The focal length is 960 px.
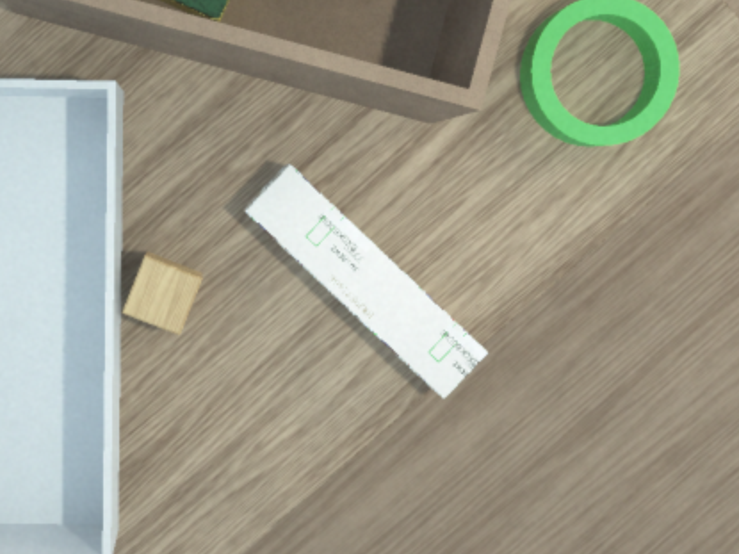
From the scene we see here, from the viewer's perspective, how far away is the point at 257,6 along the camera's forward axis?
65.2 centimetres

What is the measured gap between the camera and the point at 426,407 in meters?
1.365

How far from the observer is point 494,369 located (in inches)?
54.20

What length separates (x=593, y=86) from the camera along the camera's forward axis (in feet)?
2.305

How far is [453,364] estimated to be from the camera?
66.7 centimetres

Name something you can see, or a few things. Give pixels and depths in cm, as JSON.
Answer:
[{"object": "block", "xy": [162, 293], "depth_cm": 62.1}]

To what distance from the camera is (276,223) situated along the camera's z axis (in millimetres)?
637

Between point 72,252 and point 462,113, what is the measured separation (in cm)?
27.9

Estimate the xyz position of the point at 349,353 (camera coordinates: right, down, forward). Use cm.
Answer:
(-1.5, 5.4, 68.9)

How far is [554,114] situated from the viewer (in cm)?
67.4

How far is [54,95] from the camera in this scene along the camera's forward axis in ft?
2.037

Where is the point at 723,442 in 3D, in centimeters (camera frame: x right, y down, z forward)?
(49.0, 23.1, 144.6)
